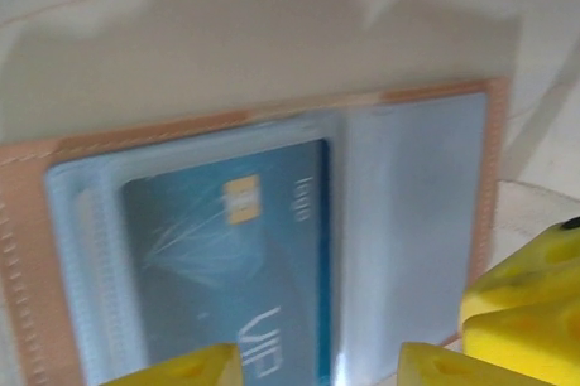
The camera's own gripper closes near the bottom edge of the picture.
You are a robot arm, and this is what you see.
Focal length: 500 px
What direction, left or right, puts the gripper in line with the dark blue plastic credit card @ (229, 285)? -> For the dark blue plastic credit card @ (229, 285), it's left.
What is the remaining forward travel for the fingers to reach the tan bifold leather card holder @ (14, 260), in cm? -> Close to 1.5cm.
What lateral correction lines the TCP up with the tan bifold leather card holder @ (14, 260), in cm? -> 6.3cm to the left, more or less.
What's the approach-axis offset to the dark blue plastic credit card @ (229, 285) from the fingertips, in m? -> Estimated 0.030m.
